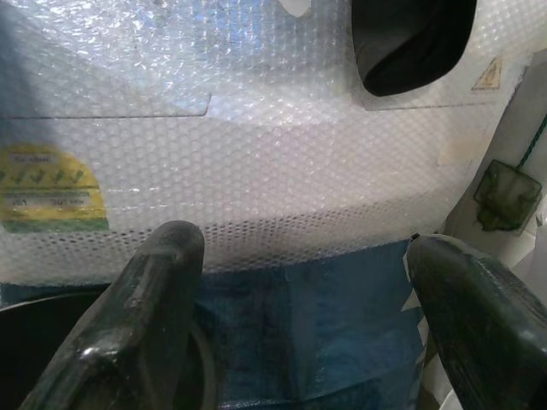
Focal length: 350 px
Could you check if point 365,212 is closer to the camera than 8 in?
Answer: no
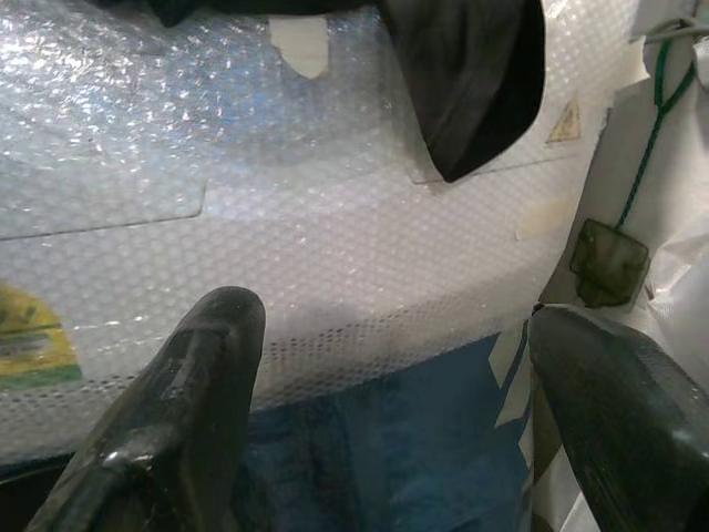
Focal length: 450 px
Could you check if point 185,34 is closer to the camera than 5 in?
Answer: no
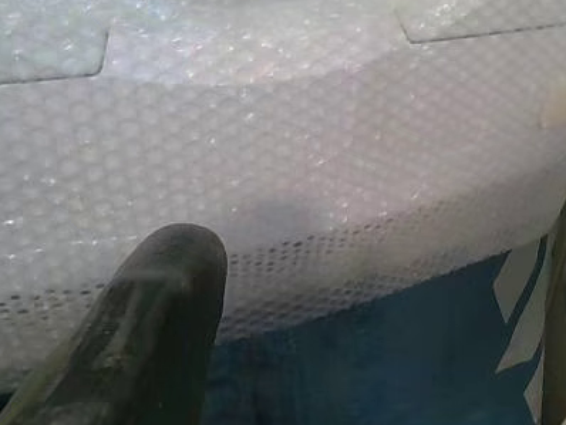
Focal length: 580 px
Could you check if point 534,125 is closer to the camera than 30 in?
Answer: yes
